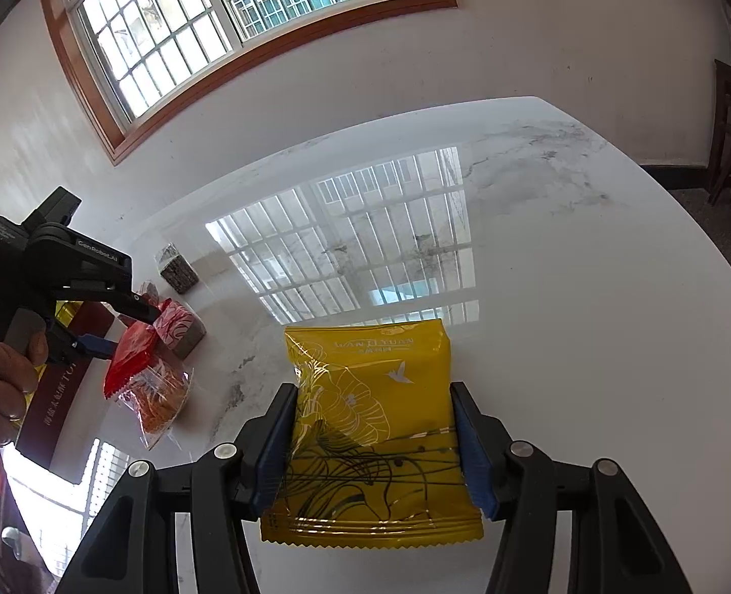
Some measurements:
Let me know the depth of the point at x=360, y=214. A rough figure will do. about 25 cm
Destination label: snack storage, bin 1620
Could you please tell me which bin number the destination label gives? The label gives bin 1620.
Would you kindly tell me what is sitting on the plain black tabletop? The tabletop is actually white with grey marbling, and there are several small wrapped items on it.
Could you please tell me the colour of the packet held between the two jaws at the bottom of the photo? The packet between the jaws is yellow.
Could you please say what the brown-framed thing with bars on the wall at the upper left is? A window.
closest to cam between the yellow packet seen at x=373, y=431 and the point at x=156, y=390? the yellow packet seen at x=373, y=431
